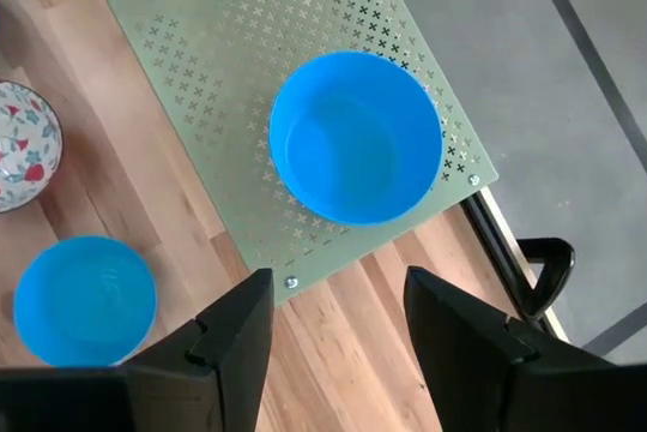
> State the gripper-frame displacement from the fingertips to the solid blue mini bowl near column 85, row 295.
left: 228 mm / down: 151 mm / forward: 231 mm
